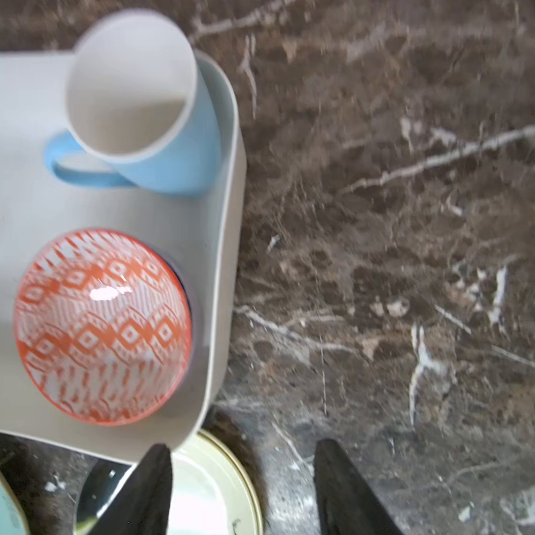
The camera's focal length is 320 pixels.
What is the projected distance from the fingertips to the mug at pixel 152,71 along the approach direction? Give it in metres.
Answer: Around 0.193 metres.
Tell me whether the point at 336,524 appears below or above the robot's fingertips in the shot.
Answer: Below.
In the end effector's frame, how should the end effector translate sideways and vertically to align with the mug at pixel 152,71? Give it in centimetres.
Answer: Left 6.0 centimetres and up 10.9 centimetres.
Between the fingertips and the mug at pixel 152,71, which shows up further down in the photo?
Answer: The fingertips.
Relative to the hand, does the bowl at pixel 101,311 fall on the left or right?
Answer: Left.
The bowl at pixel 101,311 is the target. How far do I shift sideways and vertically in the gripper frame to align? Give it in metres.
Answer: Left 0.107 metres and down 0.044 metres.
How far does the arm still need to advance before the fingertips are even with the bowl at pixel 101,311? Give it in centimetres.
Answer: Around 14.7 centimetres.
